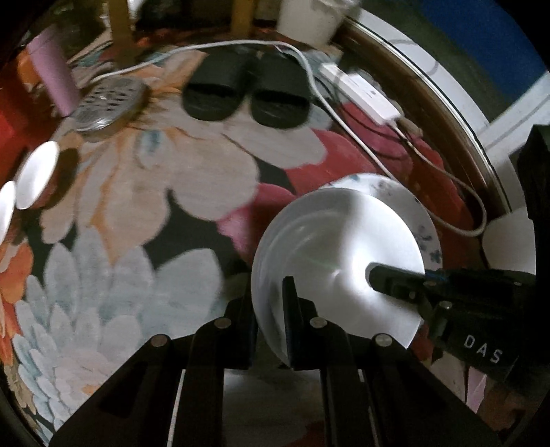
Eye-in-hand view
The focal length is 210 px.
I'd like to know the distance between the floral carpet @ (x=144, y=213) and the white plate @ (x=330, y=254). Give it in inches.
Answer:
8.1 inches
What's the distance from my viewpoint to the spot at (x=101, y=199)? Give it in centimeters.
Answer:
20.4 centimeters
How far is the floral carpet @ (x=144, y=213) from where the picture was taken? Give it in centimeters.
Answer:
21.4 centimeters
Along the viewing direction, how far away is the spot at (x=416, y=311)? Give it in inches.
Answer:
4.1 inches
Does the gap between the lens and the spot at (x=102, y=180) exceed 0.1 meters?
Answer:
yes
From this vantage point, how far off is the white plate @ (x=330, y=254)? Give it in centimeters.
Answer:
13.8 centimeters
